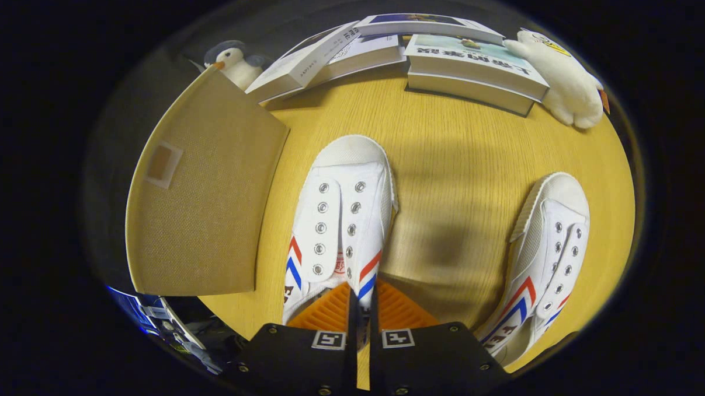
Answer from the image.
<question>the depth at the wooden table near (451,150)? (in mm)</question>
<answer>roughly 187 mm</answer>
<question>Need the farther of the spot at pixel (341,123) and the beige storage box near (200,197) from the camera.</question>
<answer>the spot at pixel (341,123)</answer>
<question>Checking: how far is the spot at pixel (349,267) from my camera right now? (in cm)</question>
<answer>roughly 12.6 cm</answer>
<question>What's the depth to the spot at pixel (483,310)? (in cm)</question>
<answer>roughly 12.6 cm</answer>
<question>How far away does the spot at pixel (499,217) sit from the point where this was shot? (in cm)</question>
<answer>roughly 15.0 cm</answer>
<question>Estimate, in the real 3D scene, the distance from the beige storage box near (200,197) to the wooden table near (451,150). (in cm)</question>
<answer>roughly 26.7 cm</answer>
